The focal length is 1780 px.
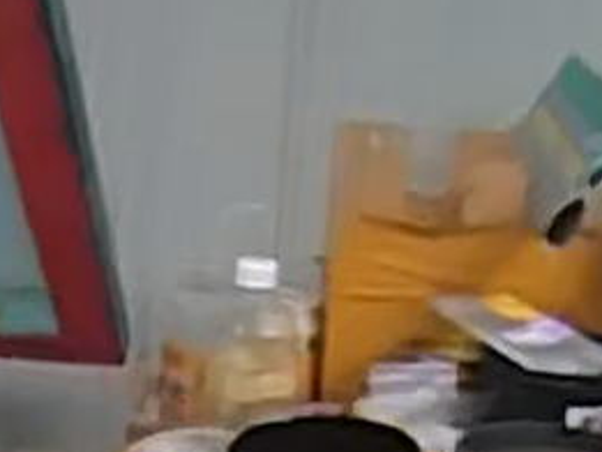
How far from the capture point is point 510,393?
1380 millimetres

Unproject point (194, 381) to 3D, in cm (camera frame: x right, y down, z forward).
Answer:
(-8.1, 11.9, 136.4)

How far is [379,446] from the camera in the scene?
3.749ft

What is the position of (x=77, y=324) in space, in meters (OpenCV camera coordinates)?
(-0.178, 0.078, 1.424)

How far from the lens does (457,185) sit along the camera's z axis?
59.98 inches

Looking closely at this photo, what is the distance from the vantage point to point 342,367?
1567 mm

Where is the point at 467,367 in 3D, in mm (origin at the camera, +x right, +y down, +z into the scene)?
(134, 114, 1430)

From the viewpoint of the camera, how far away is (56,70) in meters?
1.16

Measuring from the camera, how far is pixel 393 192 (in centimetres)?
157.5

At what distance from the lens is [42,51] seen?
114.6cm

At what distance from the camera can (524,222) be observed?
1511mm

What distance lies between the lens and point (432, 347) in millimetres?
1476
